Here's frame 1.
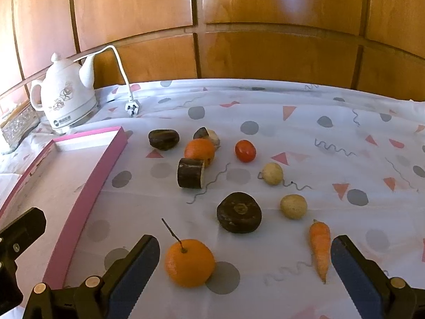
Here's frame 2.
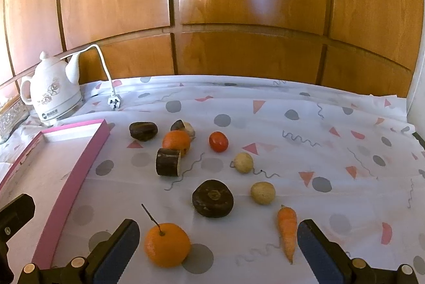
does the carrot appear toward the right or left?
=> Right
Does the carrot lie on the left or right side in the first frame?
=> Right
